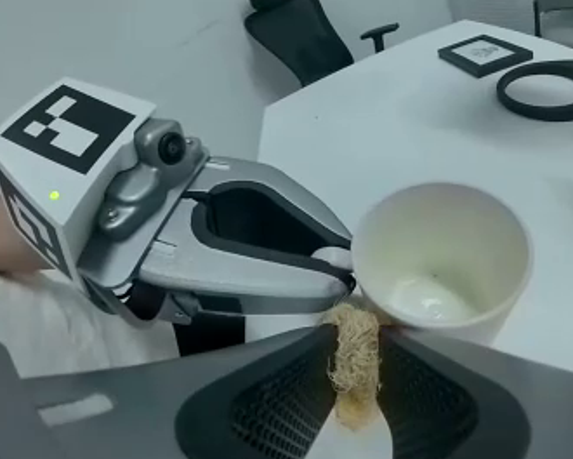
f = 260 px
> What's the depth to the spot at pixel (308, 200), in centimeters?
16 cm
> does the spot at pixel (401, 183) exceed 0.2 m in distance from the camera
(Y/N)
Y
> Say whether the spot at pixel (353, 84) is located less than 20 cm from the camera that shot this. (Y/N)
N
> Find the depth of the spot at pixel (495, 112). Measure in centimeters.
23 cm
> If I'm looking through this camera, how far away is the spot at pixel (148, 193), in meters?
0.13 m
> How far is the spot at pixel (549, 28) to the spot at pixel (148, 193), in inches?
74 in
